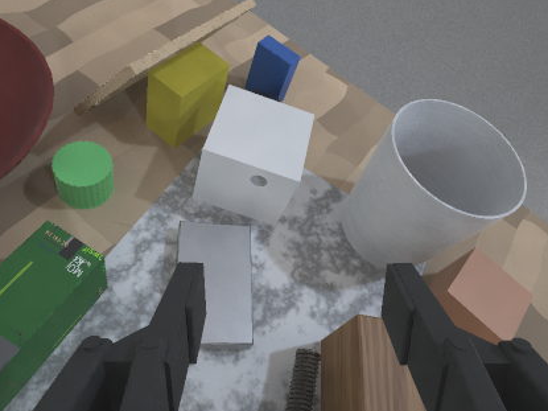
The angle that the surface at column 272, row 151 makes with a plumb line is 90 degrees.
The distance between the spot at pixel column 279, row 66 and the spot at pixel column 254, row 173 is 12.4 cm.
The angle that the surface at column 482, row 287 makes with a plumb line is 90 degrees.
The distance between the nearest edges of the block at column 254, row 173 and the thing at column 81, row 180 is 5.7 cm.
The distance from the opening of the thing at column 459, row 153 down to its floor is 9.4 cm.
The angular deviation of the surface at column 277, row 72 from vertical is 0 degrees.
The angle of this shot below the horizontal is 55 degrees.
